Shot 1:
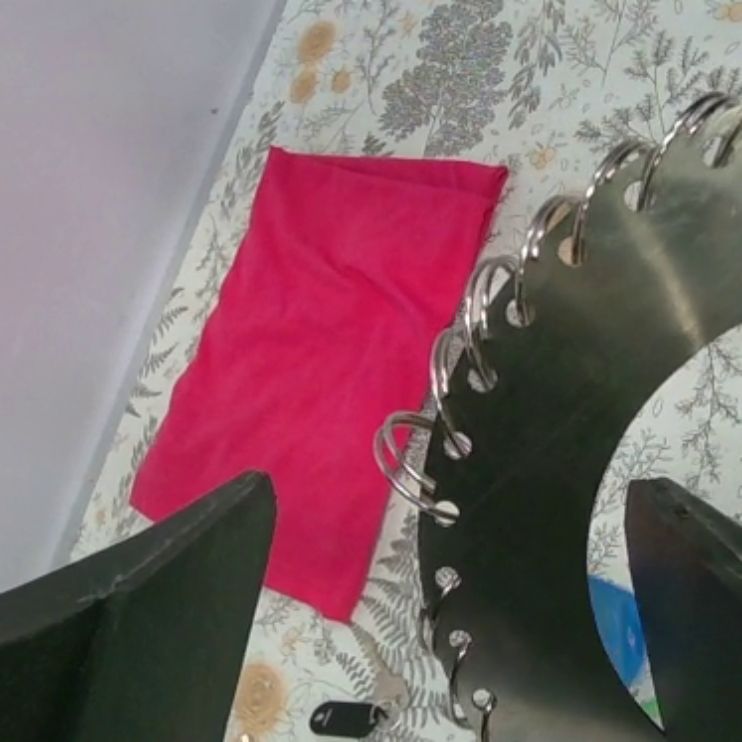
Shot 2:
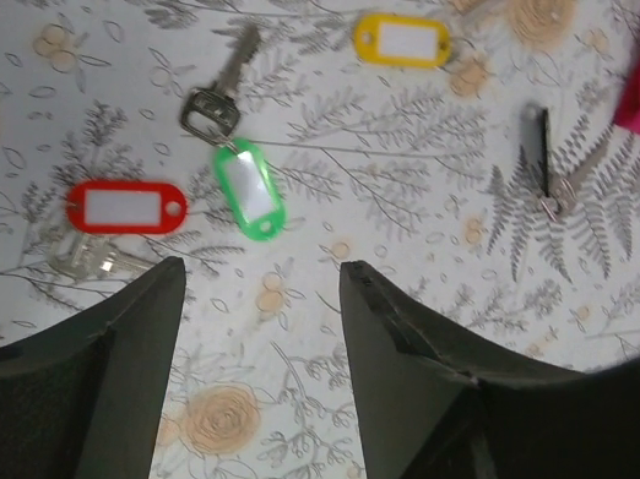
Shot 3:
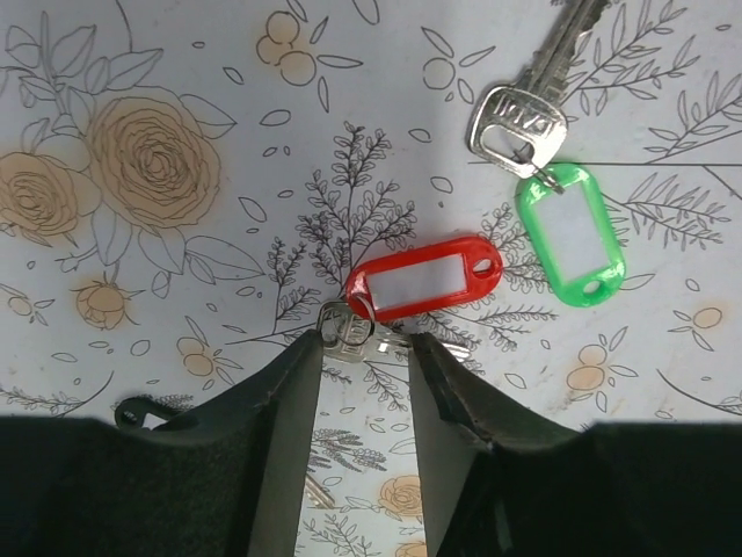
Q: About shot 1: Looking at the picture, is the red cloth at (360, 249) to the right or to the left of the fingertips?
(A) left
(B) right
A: (A)
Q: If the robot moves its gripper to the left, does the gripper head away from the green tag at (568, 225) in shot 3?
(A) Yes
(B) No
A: (A)
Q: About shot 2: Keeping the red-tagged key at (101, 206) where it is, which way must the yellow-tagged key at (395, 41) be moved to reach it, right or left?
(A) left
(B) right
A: (A)
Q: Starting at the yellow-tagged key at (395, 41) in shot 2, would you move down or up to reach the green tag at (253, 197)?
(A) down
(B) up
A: (A)
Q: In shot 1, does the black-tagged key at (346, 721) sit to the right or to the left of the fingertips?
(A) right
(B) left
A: (B)
